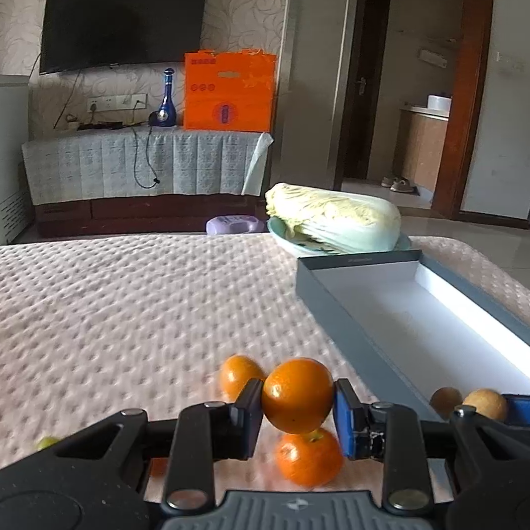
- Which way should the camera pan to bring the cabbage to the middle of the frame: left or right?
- right
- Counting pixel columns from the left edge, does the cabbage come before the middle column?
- no
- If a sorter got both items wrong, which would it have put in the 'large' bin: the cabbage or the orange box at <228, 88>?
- the cabbage
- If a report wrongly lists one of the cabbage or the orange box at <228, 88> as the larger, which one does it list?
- the cabbage
